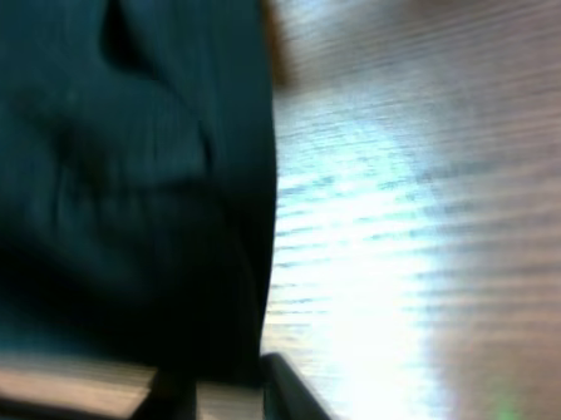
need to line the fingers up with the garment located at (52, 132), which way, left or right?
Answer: My answer: left.
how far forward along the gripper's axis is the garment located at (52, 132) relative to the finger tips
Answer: About 8.5 cm, forward only.
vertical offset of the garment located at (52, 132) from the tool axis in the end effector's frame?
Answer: It's 3.8 cm up in the gripper's frame.
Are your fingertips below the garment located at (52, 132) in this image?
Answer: Yes.
